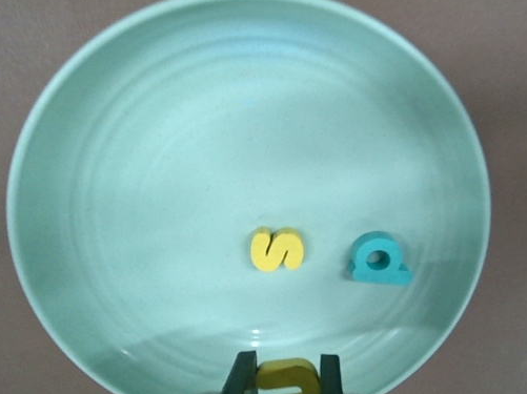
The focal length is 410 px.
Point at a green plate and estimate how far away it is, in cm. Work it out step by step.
Location: (104, 113)
Endpoints: (6, 220), (487, 176)
Span in pixels = sqrt((487 - 6)^2 + (220 - 176)^2) = 483 px
True span ≈ 19.0 cm
Distance = focal length * true span / span in pixels = 410 * 19.0 / 483 = 16.1 cm
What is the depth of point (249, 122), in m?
0.173
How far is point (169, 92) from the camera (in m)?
0.163
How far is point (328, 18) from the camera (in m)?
0.146
